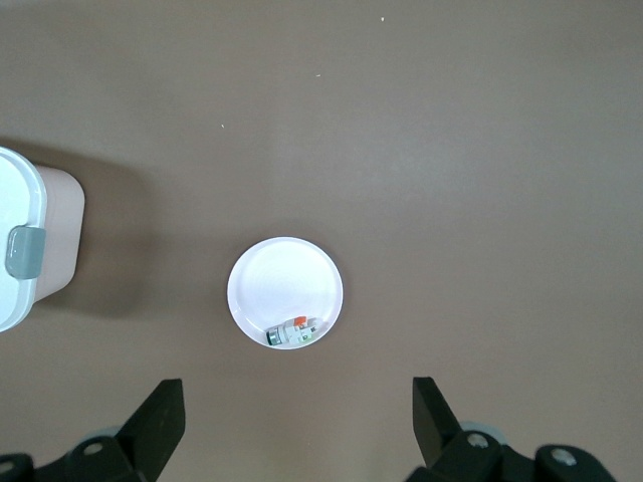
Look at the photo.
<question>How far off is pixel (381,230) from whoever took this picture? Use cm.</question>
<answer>62.8 centimeters.</answer>
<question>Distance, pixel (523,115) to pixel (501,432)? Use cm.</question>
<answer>53.6 centimeters.</answer>
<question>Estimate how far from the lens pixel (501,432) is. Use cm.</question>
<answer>67.5 centimeters.</answer>
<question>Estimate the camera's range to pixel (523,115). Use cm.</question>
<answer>60.8 centimeters.</answer>
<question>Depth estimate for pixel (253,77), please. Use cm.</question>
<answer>59.6 centimeters.</answer>
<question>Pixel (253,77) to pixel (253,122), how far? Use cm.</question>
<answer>6.7 centimeters.</answer>
